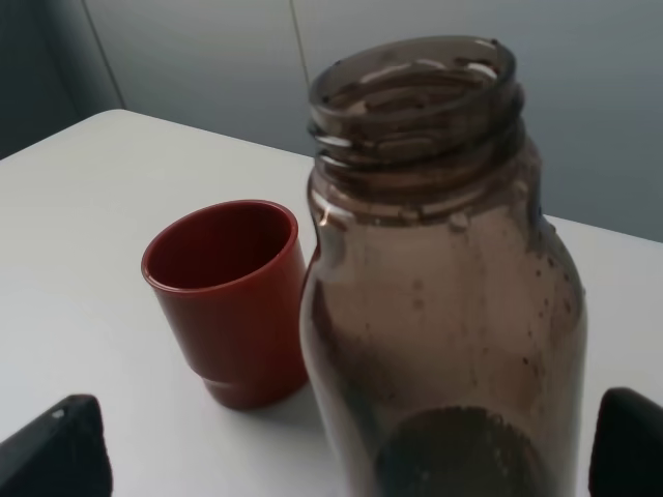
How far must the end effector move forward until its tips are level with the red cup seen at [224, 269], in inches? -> 9.3
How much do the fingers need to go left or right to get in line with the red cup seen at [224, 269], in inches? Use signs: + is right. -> -2.3
